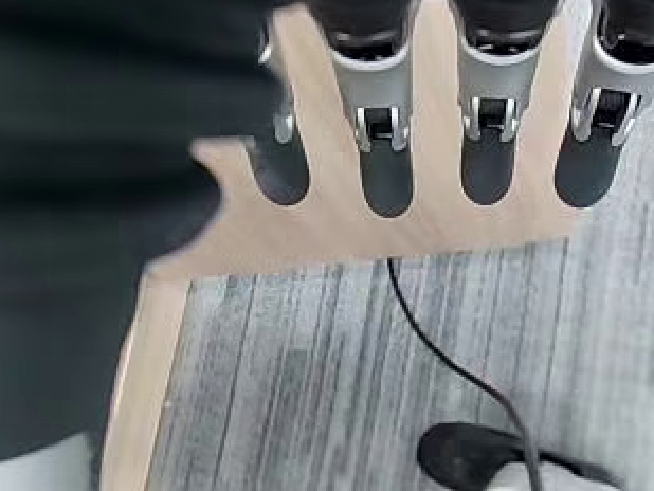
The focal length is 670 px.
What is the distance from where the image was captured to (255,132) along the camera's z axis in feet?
0.26

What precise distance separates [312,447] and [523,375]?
229 millimetres

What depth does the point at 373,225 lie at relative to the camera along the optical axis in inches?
23.35

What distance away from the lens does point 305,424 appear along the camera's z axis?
0.69m

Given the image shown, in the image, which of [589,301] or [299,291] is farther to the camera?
[299,291]

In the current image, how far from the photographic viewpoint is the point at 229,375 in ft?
2.43

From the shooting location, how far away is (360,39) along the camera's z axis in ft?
0.40

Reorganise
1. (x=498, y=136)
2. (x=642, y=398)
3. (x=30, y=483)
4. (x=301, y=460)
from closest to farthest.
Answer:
(x=30, y=483) < (x=498, y=136) < (x=642, y=398) < (x=301, y=460)

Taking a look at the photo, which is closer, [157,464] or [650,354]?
[650,354]

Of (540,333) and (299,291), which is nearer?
(540,333)

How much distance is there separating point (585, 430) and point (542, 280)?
0.501 ft

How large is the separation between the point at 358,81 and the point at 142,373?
2.066 feet

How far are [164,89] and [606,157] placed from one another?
129mm

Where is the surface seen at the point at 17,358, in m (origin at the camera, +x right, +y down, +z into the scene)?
(-0.030, 0.011, 0.066)

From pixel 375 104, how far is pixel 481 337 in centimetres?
54.6

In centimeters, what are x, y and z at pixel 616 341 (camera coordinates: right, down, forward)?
(27.4, 9.0, 61.9)

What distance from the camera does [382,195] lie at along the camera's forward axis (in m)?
0.18

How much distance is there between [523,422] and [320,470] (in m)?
0.21

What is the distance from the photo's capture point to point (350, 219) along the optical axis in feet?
1.92

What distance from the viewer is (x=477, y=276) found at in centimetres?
68.5

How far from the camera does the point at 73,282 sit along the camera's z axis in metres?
0.07

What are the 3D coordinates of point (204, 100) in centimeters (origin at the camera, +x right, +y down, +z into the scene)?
(-1.1, -1.3, 6.6)

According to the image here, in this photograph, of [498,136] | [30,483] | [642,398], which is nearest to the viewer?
[30,483]
